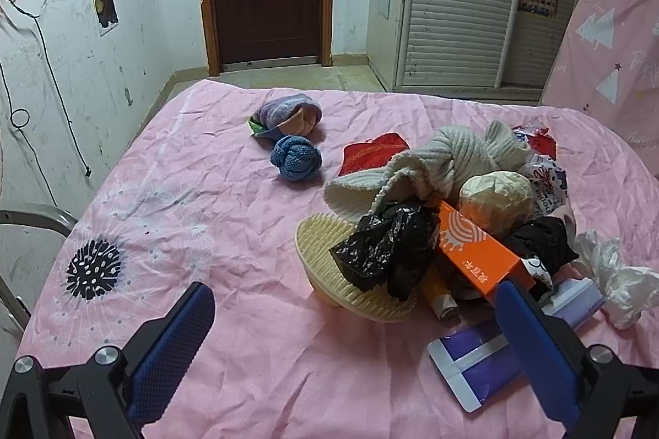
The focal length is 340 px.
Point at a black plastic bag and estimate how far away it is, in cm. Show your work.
Position in the image: (385, 249)
Edge pixels: (355, 286), (434, 210)
Apparent span = √((434 - 355)² + (286 - 210)²) = 110 px
True span ≈ 5.4 cm
Depth = focal length × true span / apparent span = 340 × 5.4 / 110 = 16.7 cm
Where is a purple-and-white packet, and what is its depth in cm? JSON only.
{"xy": [488, 352], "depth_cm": 15.3}
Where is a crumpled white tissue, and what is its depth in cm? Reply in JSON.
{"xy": [625, 283], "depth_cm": 15.5}
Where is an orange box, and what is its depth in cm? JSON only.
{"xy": [482, 258], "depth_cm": 15.6}
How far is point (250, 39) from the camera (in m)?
2.175
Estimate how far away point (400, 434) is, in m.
0.126
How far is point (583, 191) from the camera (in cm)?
27.4
